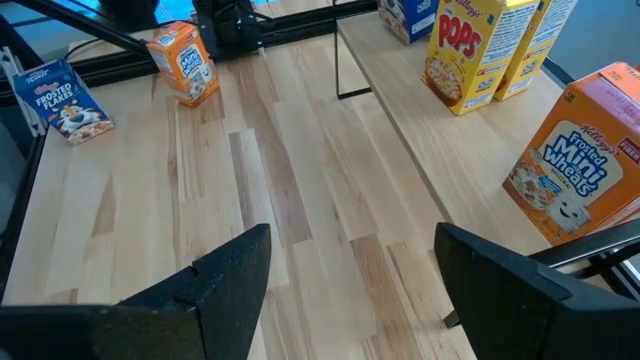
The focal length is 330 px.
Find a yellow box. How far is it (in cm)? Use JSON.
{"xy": [481, 25], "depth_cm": 27.5}
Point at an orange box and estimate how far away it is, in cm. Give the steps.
Location: (176, 48)
Opposite edges: (167, 29), (205, 97)
Apparent size = sqrt((205 - 167)**2 + (97 - 29)**2) = 78 px
True size ~ 12.7 cm
Distance from the camera = focal length * true size / apparent size = 330 * 12.7 / 78 = 53.7 cm
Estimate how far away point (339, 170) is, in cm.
50.0
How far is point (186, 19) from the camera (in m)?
0.751
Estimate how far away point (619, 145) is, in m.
0.184
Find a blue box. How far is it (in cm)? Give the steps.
Location: (52, 89)
Opposite edges: (43, 118), (84, 84)
Apparent size = sqrt((84 - 43)**2 + (118 - 84)**2) = 53 px
True size ~ 8.2 cm
Distance from the camera = focal length * true size / apparent size = 330 * 8.2 / 53 = 51.1 cm
